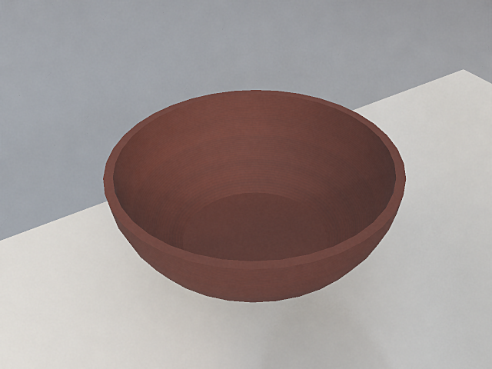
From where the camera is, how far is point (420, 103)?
0.993ft

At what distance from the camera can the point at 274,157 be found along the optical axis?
0.25m

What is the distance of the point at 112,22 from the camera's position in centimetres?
211.1

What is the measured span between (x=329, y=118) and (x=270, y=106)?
23 millimetres

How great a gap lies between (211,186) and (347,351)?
8.3 cm

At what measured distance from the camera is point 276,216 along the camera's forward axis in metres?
0.23

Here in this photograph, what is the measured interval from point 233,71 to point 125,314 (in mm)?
1666

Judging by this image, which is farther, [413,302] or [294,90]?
[294,90]

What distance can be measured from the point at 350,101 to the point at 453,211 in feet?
4.84

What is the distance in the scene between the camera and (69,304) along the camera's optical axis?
0.21m

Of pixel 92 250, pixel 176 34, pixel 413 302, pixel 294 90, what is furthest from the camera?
pixel 176 34

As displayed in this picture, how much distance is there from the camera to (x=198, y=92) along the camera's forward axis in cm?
173.4

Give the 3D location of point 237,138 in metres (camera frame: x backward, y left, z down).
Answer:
(-0.247, 0.003, -0.017)

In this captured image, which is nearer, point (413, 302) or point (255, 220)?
point (413, 302)

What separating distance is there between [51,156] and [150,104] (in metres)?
0.31

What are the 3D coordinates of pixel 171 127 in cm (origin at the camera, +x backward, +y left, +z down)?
(-23.5, 2.7, -2.1)

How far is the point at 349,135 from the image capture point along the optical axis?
0.23m

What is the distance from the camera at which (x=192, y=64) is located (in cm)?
186.7

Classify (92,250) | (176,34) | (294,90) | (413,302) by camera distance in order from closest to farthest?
(413,302) < (92,250) < (294,90) < (176,34)

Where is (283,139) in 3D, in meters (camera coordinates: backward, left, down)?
(-0.245, -0.014, -0.017)

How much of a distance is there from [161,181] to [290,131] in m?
0.05

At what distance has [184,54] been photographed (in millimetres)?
1915
